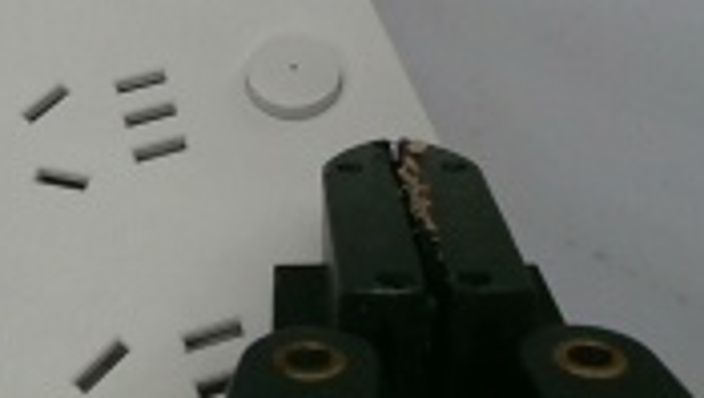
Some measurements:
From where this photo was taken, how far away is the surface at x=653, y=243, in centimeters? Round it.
around 15 centimeters
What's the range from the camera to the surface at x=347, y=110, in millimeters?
around 127 millimeters
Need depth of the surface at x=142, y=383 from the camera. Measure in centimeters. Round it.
around 11 centimeters
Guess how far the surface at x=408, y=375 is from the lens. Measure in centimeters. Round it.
around 8 centimeters
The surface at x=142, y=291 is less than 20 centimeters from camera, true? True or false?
true
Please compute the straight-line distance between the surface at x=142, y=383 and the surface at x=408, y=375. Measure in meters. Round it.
around 0.04 meters
